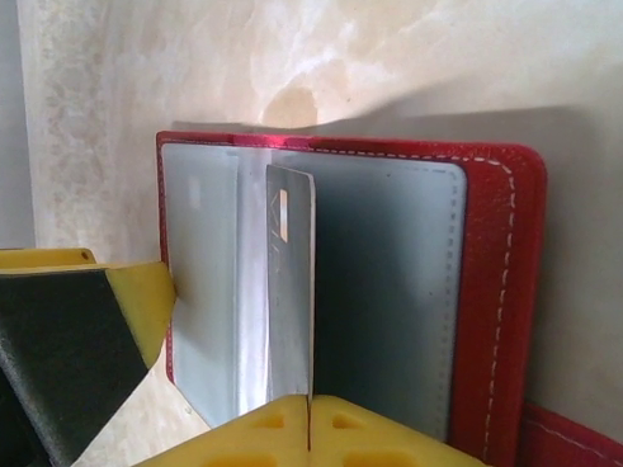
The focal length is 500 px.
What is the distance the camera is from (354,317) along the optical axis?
10.5 cm

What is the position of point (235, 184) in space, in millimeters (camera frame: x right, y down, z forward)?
(-22, -14, 145)

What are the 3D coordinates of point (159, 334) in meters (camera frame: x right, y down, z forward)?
(-0.052, 0.034, 0.170)

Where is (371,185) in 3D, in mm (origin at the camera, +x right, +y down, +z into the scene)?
(12, -9, 97)

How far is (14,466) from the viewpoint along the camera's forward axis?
141mm

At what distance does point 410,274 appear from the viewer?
89mm

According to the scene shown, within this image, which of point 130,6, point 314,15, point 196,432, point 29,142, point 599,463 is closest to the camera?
point 599,463

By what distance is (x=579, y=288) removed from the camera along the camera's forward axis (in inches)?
2.92

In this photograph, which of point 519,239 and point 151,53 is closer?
point 519,239

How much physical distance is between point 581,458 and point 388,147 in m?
0.06

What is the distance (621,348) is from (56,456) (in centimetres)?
14.3

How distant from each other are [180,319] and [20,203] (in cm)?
51.2

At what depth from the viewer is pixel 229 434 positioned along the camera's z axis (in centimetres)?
7.5

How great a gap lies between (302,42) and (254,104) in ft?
0.09

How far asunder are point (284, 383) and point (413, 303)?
0.04 m

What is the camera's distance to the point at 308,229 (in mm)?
98

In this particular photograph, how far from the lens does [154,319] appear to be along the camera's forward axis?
0.17m

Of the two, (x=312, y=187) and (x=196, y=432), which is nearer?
(x=312, y=187)

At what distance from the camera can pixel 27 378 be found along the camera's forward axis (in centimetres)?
13.5

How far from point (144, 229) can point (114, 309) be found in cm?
9.0

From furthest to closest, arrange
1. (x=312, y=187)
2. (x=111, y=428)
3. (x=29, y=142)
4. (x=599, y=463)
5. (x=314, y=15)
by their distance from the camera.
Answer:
(x=29, y=142) > (x=111, y=428) > (x=314, y=15) > (x=312, y=187) > (x=599, y=463)

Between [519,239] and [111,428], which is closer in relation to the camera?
[519,239]

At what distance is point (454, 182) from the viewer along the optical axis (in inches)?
3.16
